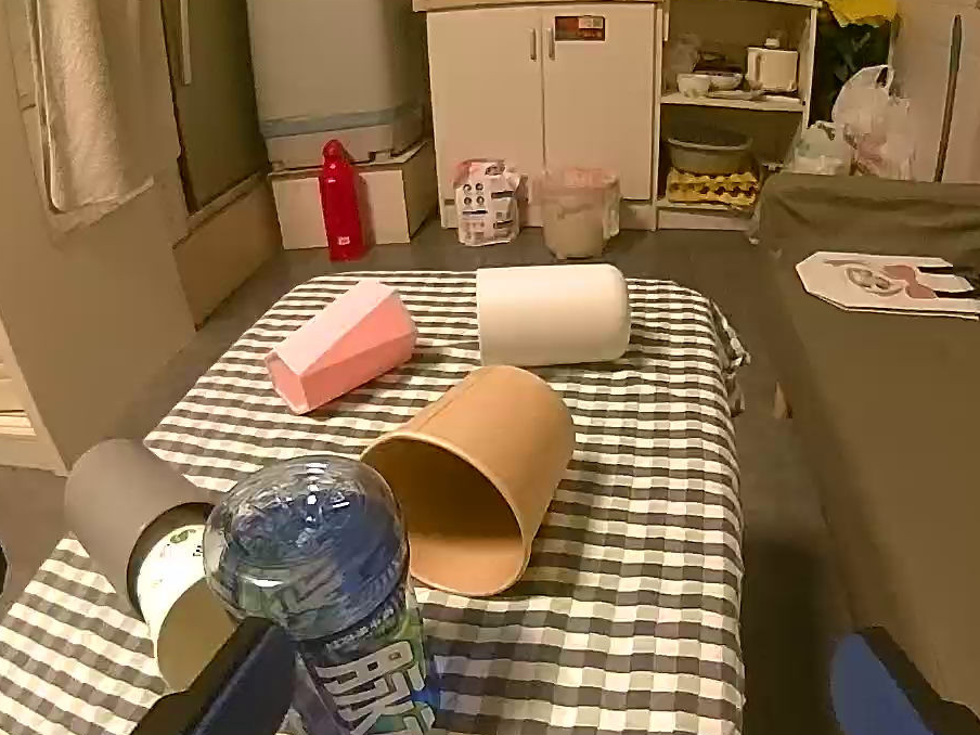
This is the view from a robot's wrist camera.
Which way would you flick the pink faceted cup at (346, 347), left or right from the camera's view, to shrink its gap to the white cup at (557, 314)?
Right

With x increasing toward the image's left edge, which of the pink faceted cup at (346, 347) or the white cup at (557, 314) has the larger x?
The pink faceted cup

